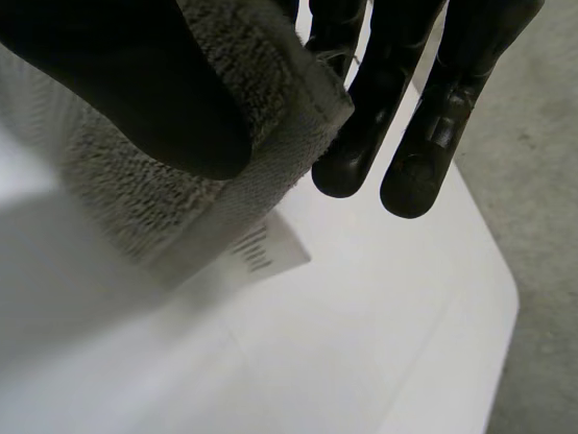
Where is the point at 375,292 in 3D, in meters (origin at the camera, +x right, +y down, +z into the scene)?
(0.080, 0.070, 0.385)

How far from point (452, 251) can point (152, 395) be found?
17.22 inches

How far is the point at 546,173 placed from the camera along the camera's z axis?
61.4 cm

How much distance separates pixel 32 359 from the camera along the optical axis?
7.15 inches

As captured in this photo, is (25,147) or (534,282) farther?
(534,282)

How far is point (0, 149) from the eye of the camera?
0.198 m

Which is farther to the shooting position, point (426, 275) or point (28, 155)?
point (426, 275)

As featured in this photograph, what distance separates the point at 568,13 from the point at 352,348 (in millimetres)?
528

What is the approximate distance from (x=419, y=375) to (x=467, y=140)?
1.355ft

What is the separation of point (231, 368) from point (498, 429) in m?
0.780

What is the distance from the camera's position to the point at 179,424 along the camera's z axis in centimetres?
21.8

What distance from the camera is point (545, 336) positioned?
69.9cm

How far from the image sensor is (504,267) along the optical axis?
2.215ft

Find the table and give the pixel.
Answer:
[314, 366]

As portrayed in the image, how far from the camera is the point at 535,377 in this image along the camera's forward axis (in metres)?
0.731

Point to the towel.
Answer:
(138, 198)

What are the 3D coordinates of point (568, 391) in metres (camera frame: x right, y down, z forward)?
(0.471, 0.295, 0.708)

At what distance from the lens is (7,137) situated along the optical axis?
202mm

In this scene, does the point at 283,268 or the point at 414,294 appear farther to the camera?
the point at 414,294
